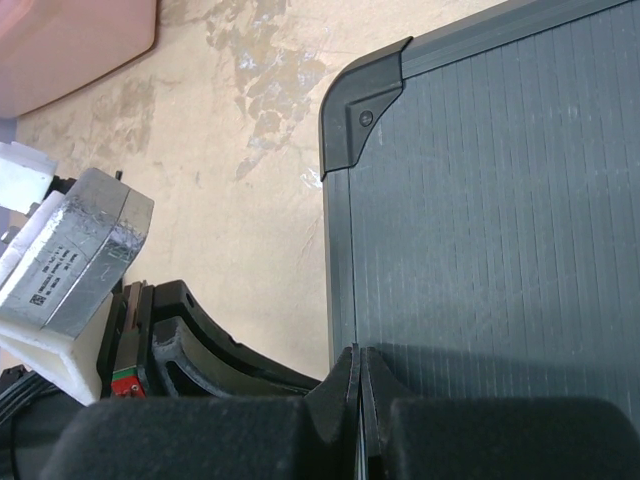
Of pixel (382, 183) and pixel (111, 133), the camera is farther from pixel (111, 133).
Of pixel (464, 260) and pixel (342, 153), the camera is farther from pixel (342, 153).
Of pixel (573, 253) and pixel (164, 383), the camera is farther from pixel (164, 383).
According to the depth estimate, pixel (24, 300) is 5.2 inches from the camera.
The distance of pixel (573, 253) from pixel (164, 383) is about 5.8 inches.
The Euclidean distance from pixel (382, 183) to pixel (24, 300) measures 4.5 inches.
